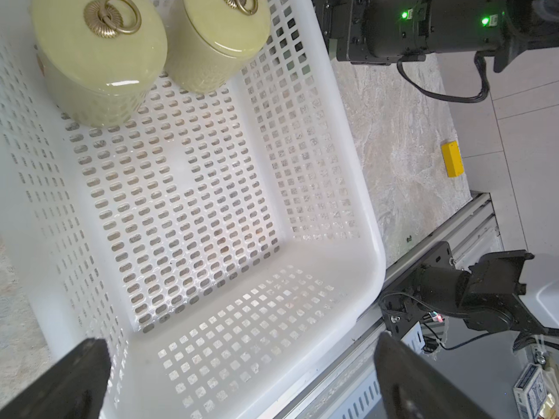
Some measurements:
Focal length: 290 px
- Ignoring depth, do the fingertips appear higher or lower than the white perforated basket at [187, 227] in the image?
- lower
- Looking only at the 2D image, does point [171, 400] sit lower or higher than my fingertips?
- lower
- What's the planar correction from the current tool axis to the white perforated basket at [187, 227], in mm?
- 59 millimeters to the left, 86 millimeters down
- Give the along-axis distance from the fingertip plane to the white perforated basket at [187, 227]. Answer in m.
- 0.180 meters
